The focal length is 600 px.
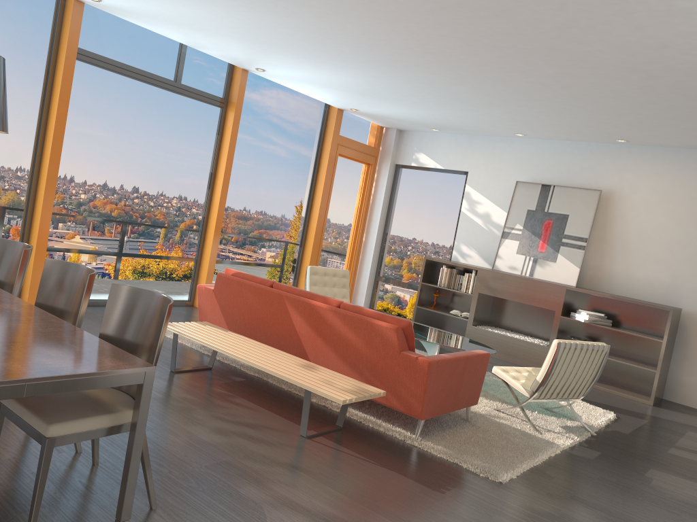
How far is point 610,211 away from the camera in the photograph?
26.5 ft

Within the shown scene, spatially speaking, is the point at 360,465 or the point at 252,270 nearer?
the point at 360,465

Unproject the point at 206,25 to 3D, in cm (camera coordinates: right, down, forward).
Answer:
(-142, -231, 604)

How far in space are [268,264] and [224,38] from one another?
3535 millimetres

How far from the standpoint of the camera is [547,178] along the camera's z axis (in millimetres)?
8646

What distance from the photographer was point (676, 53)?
4482 mm

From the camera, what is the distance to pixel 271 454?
3673 mm

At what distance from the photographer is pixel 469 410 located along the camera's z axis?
4.93 meters

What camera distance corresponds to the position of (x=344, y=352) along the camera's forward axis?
464 centimetres

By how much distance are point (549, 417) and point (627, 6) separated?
3.52 metres

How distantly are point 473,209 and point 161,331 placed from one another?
7256 millimetres

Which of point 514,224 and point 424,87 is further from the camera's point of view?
point 514,224

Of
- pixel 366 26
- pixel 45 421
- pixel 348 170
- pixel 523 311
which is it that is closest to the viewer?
pixel 45 421

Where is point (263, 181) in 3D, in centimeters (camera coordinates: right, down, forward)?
(-122, -106, 859)

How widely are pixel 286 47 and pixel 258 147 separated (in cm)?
227

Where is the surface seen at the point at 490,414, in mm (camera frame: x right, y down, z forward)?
(1245, 1393, 5297)

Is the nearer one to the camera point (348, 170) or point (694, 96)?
point (694, 96)

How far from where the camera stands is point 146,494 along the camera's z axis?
2931 mm

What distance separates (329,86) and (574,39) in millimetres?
3839

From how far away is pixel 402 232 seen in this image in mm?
10179

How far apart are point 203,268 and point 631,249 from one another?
5616mm

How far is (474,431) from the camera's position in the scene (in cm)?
475

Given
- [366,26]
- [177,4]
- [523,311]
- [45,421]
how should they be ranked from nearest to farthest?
[45,421]
[366,26]
[177,4]
[523,311]
